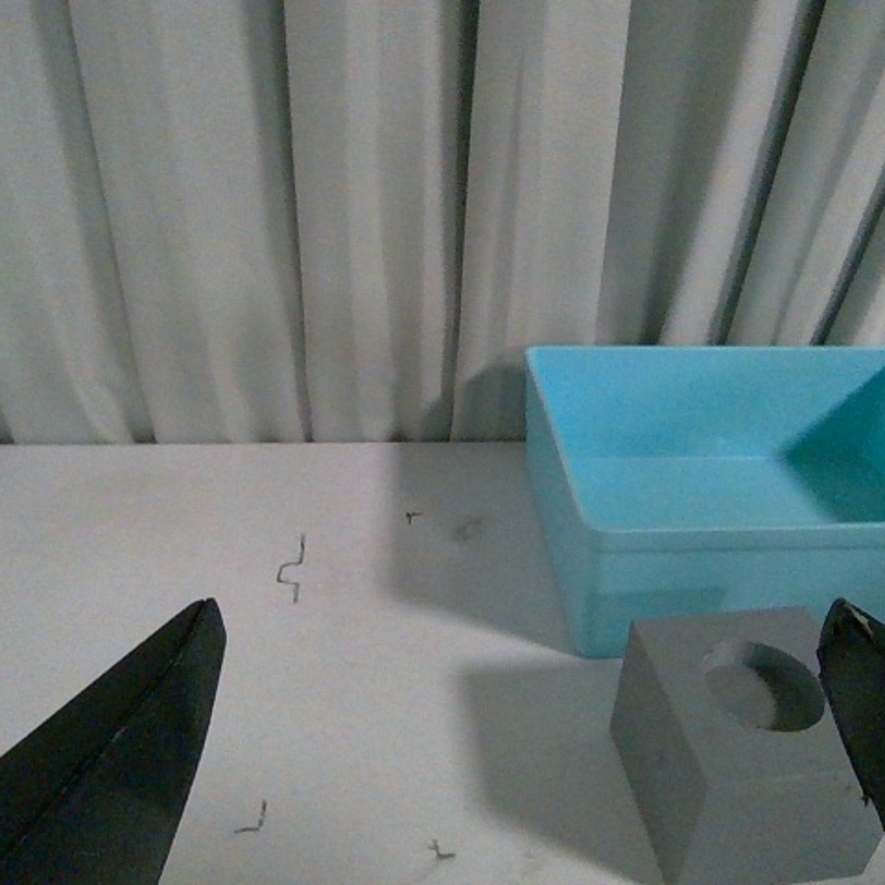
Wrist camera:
Q1. So is the round-recess cube at (736, 786) left of the fingers, or right of them?
A1. Right.

Q2. What depth would a depth sensor at the camera report for the round-recess cube at (736, 786) (inches)? Roughly is fine.
A2. 11 inches.

Q3. How far do you have to raise or lower the gripper, in its own frame, to point straight at the round-recess cube at (736, 786) (inches)? Roughly is fine.
A3. Down 7 inches.

